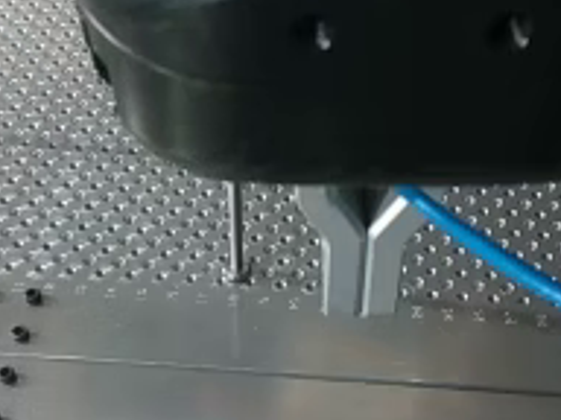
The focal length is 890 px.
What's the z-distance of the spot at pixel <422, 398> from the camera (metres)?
0.525 m

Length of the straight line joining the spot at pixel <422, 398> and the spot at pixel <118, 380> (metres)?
0.182 m

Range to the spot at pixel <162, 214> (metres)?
0.626 m

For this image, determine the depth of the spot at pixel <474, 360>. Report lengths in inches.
21.5 in

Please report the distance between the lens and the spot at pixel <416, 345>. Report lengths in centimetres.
55.2 cm

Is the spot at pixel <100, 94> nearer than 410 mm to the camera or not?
No

